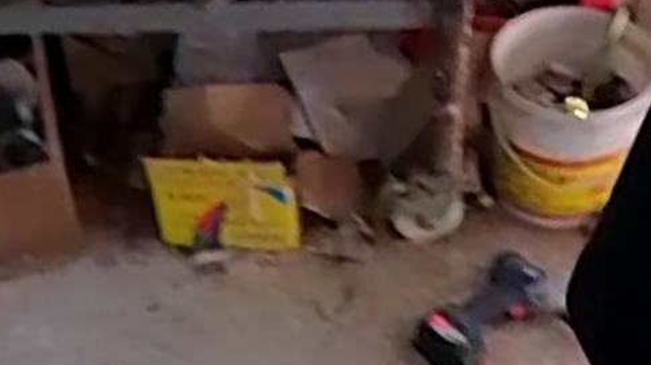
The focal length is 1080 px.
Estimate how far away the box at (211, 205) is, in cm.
192.7
